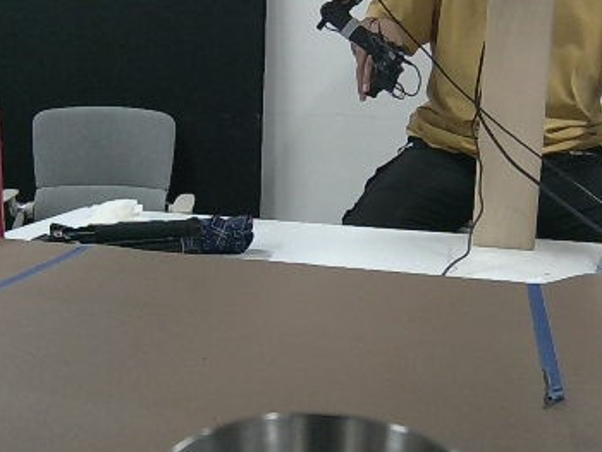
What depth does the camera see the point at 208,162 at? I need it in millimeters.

2531 millimeters

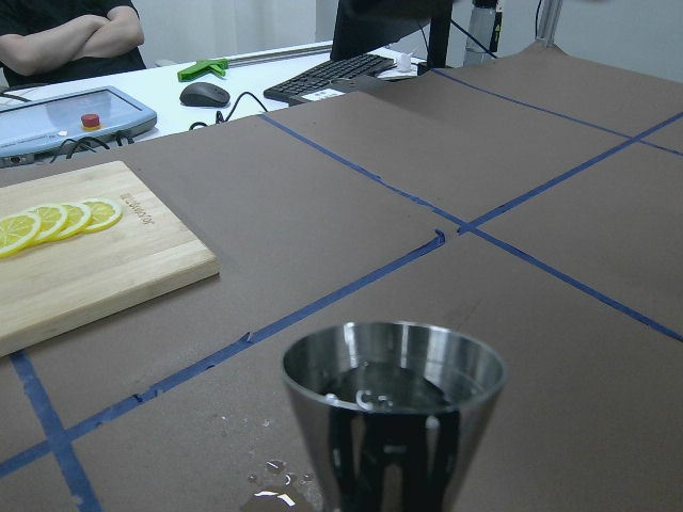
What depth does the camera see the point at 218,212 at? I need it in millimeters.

517 millimeters

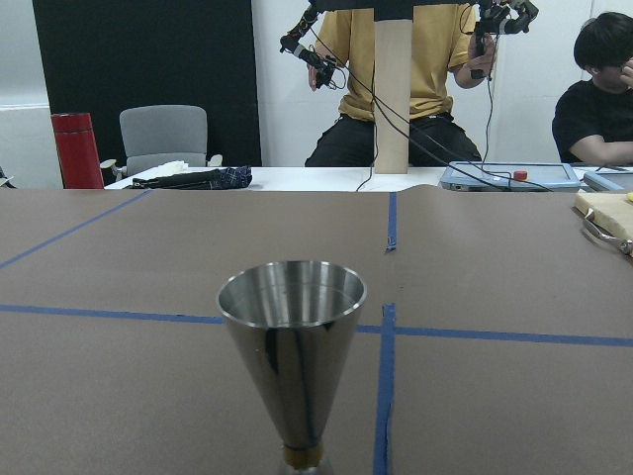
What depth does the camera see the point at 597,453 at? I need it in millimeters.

226 millimeters

